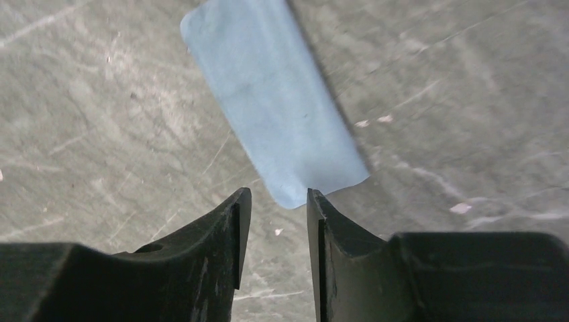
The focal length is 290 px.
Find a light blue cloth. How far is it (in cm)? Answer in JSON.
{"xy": [241, 36], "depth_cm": 17.7}
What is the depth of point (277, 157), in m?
0.19
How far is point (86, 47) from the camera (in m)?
0.19
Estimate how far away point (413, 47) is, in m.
0.17
